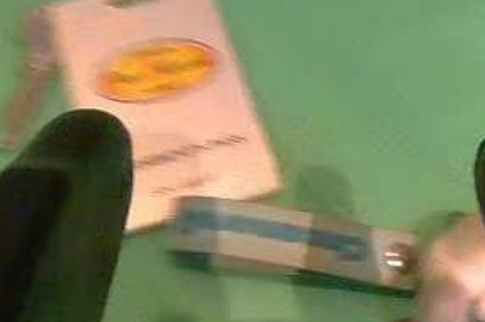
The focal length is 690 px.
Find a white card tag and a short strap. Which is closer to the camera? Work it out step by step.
White card tag: at (161, 80), depth ≈ 20.4 cm
Short strap: at (275, 239), depth ≈ 17.1 cm
Compare the depths: 17.1 < 20.4
Closer: short strap
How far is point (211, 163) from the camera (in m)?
0.191
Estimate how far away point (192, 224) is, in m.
0.170
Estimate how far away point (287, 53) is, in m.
0.213
